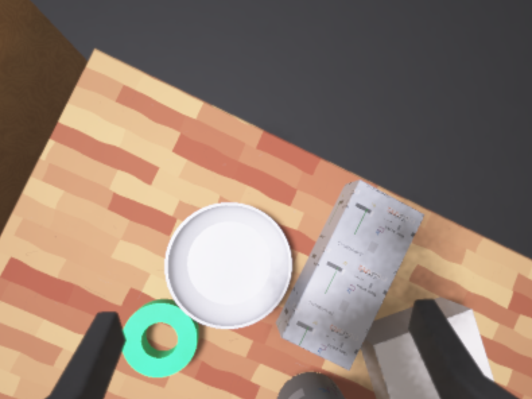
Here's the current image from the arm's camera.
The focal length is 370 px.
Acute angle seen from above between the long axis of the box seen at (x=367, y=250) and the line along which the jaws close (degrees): 61
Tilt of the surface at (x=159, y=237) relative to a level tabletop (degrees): 0
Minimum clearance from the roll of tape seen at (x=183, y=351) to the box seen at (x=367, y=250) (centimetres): 7.3
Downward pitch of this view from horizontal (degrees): 85
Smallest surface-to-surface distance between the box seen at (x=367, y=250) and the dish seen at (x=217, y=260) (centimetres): 0.9
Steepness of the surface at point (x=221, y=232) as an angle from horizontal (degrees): 0
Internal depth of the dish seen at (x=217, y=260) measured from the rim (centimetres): 1.9
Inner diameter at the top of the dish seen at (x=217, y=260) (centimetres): 10.9
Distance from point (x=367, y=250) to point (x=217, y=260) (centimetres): 13.9
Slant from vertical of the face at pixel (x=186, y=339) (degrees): 90
